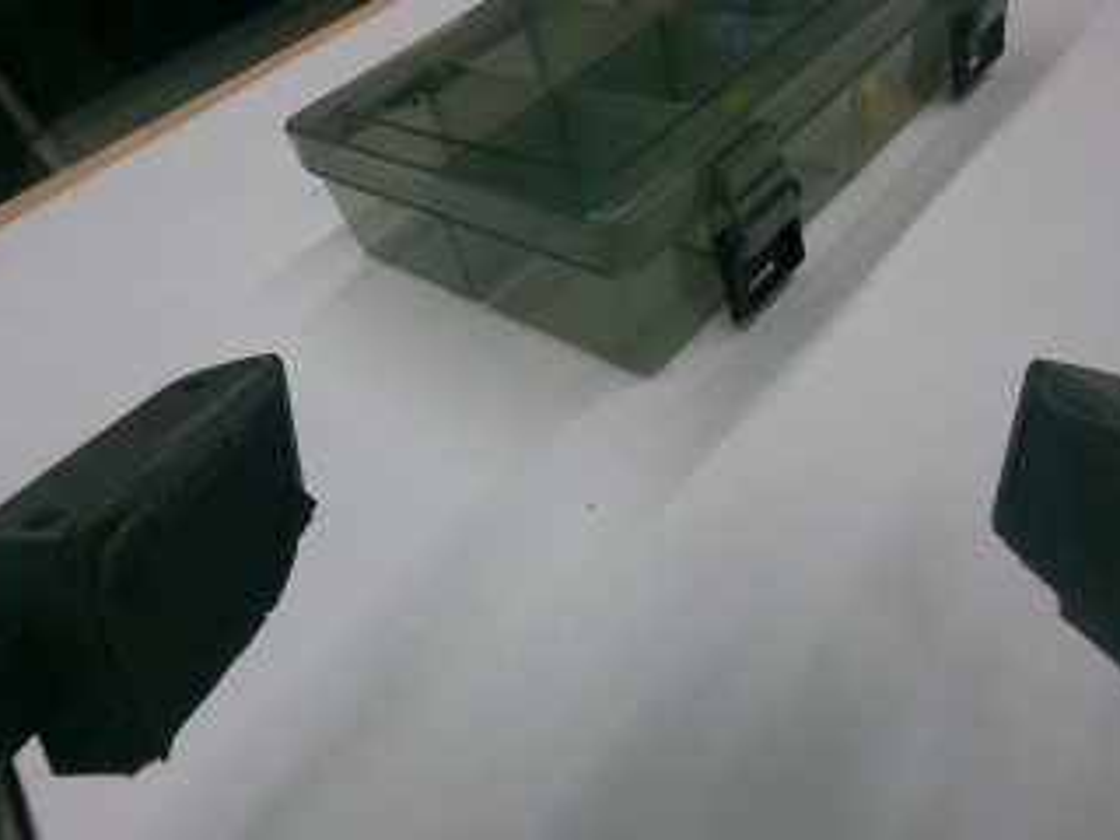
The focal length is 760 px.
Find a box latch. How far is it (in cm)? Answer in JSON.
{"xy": [757, 190], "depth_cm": 16.8}
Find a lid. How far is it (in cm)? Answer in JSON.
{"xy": [540, 127], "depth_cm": 20.6}
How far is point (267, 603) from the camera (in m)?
0.086
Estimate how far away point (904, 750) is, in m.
0.114
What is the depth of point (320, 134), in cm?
22.1
